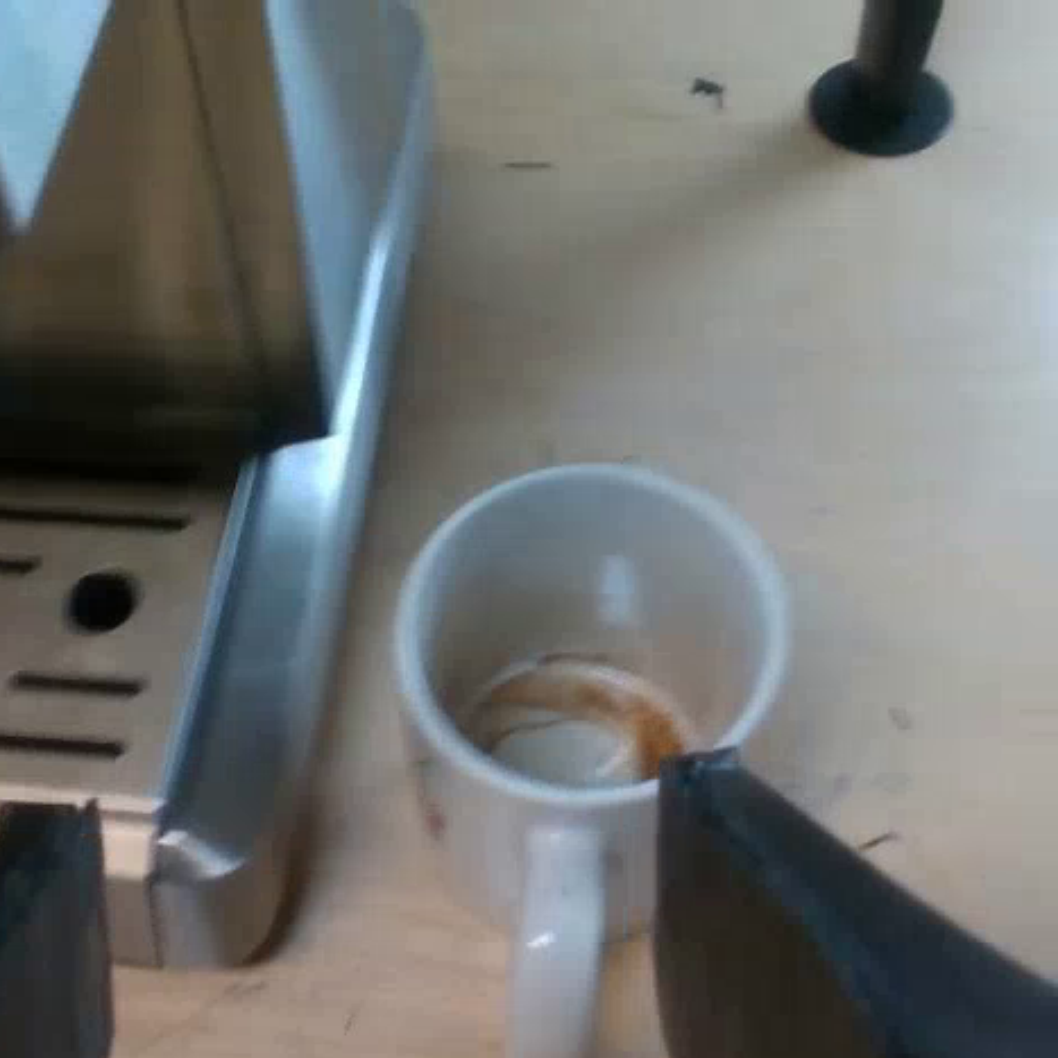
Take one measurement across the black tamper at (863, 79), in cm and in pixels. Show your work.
Physical size ≈ 4.2 cm
Edges: (818, 79), (939, 79)
Size in pixels = 939 - 818 = 121 px
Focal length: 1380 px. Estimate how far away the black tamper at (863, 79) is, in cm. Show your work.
Distance = focal length × physical size / size in pixels = 1380 × 4.2 / 121 = 47.9 cm
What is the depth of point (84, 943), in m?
0.114
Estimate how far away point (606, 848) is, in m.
0.286
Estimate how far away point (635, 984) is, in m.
0.348
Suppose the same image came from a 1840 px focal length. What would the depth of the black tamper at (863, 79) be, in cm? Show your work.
Distance = focal length × physical size / size in pixels = 1840 × 4.2 / 121 = 63.9 cm
